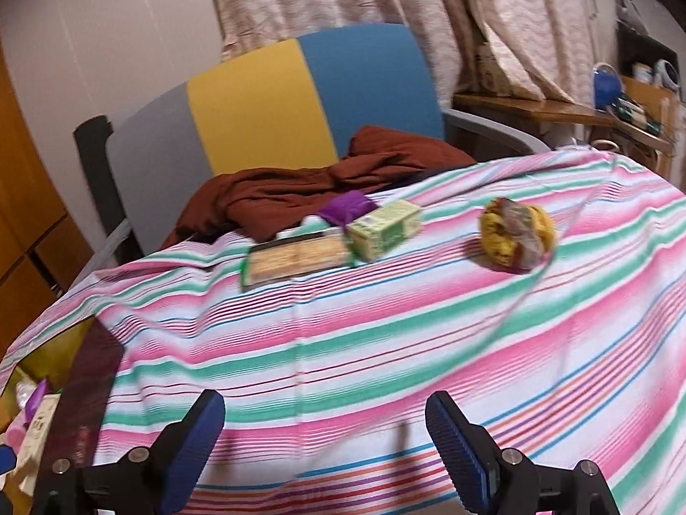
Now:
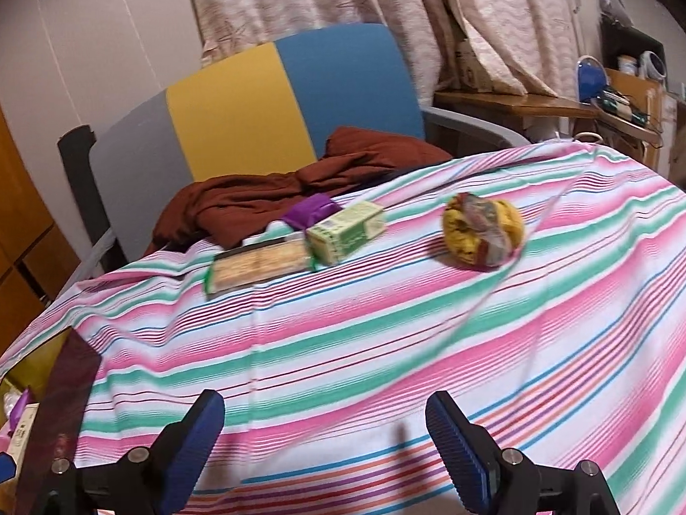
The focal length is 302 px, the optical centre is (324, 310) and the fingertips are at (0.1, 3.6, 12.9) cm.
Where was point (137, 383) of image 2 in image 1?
[169, 375]
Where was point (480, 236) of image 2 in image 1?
[516, 239]
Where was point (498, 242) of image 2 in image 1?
[532, 246]
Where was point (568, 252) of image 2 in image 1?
[593, 258]
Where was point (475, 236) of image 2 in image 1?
[511, 240]
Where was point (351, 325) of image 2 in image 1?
[395, 321]
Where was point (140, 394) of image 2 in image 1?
[174, 387]
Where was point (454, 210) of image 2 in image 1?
[492, 213]
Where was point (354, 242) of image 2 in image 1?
[393, 239]
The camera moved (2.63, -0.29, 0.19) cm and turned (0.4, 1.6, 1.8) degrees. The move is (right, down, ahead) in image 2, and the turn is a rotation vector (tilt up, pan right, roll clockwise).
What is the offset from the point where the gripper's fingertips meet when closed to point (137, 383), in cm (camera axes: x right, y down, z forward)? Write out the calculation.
Same point in image 1: (169, 375)
Lens distortion: too large to triangulate
Depth ≈ 20.9 cm
Right of the camera ≈ -15.4 cm
Down from the camera ≈ 6.0 cm
Offset = (right, down, depth) - fingertips = (-15.4, 6.0, 20.9) - (0.1, 3.6, 12.9) = (-15.5, 2.4, 8.0) cm
Would closing now pinch that exact spot? no
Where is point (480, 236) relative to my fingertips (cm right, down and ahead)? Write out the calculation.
Same point in image 1: (516, 239)
Lens distortion: too large to triangulate
Depth ≈ 20.2 cm
Right of the camera ≈ 11.8 cm
Down from the camera ≈ -5.6 cm
Offset = (right, down, depth) - fingertips = (11.8, -5.6, 20.2) - (0.1, 3.6, 12.9) = (11.7, -9.2, 7.3) cm
Would closing now pinch that exact spot? no
